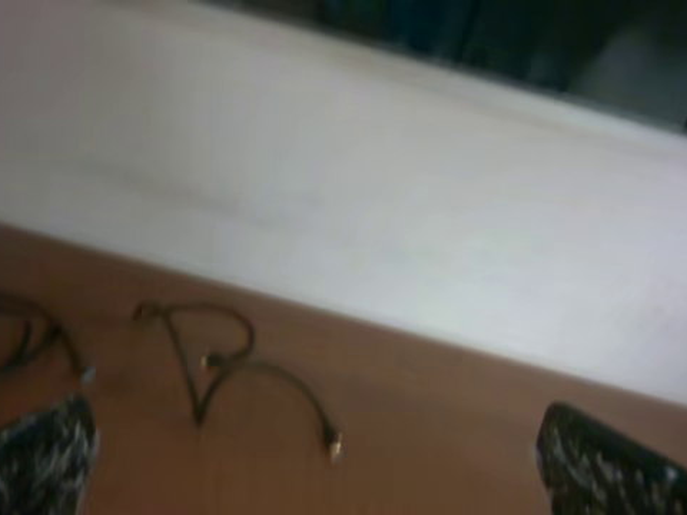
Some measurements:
pixel (139,375) to pixel (659,178) straight line (mm): 712
closer to camera (pixel (604,125) vs pixel (139,375)): pixel (139,375)
pixel (657,411) to pixel (604,125) straight line (mm): 457
closer one (pixel (171,447), pixel (657,411)): pixel (171,447)
real distance pixel (497,146) to pixel (35,56) (mm): 635
pixel (497,146) camera distance (mm): 636
pixel (659,178) distance to camera (mm): 644
